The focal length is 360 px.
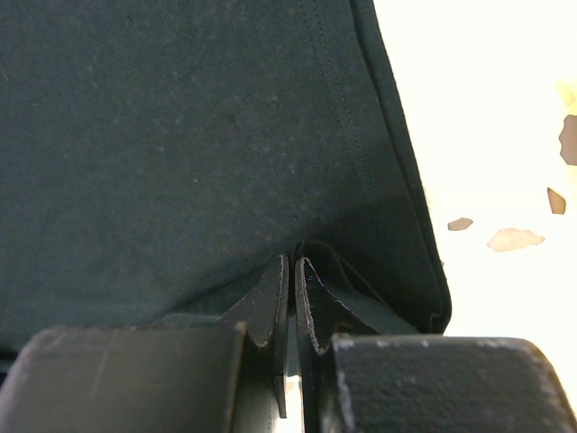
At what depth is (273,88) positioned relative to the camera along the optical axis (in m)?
0.155

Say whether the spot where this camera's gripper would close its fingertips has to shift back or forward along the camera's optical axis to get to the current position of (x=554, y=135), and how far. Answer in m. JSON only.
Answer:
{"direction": "back", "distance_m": 0.020}

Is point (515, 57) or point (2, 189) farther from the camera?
point (2, 189)

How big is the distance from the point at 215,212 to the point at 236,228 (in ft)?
0.047

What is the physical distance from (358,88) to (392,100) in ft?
0.048

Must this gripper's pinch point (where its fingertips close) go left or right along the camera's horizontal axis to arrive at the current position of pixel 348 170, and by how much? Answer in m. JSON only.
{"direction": "right", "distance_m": 0.025}

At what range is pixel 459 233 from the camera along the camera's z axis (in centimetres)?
15.7

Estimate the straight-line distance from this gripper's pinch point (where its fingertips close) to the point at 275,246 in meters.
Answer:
0.041

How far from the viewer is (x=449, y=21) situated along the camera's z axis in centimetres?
12.5

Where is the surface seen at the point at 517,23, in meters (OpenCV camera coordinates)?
(0.076, -0.068, 0.120)

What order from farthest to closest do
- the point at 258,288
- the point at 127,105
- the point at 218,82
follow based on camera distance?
the point at 127,105
the point at 218,82
the point at 258,288

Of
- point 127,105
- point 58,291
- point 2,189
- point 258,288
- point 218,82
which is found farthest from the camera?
point 58,291

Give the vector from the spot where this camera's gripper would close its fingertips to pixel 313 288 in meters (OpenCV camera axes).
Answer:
(0.007, 0.002, -0.044)

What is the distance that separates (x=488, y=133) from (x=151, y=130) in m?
0.158

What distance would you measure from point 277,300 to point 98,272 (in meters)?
0.203

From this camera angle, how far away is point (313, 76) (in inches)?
5.80

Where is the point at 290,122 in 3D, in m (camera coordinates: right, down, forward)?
(-0.002, -0.045, 0.159)

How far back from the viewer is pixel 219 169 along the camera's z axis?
0.180m

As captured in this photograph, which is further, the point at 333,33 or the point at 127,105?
the point at 127,105

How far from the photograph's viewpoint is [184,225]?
20.4 cm

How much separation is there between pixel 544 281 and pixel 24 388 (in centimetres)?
18.1

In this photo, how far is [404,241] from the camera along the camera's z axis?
0.163 m

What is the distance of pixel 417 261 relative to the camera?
16.4 centimetres

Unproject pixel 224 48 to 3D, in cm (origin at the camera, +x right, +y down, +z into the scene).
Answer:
(-3.1, -7.6, 15.4)

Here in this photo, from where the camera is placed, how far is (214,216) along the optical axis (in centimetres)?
19.5

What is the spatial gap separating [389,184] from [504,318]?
0.282 ft

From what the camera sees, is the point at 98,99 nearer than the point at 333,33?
No
